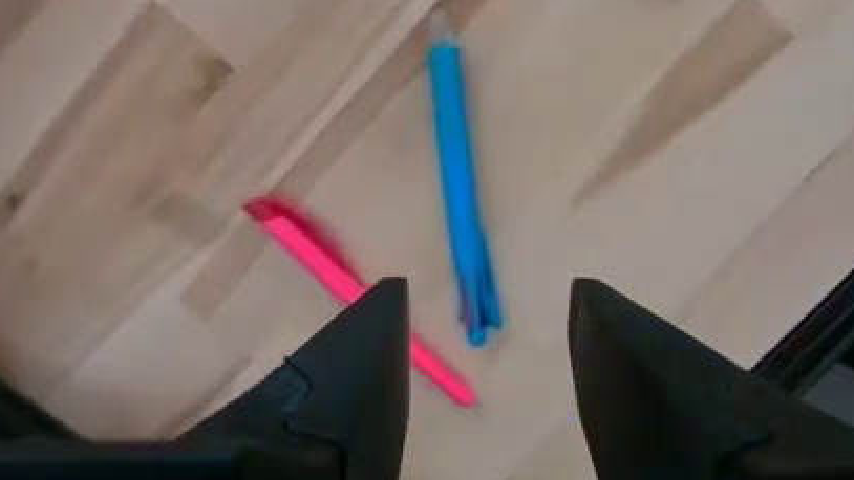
Query: Is the blue pen at 460,191 on the gripper's line, within 1 in?
(A) Yes
(B) No
Result: B
Query: tcp to the blue pen at 460,191 along the approach axis, how far
(A) 7 in
(B) 3 in
(C) 4 in
(D) 12 in
Result: A
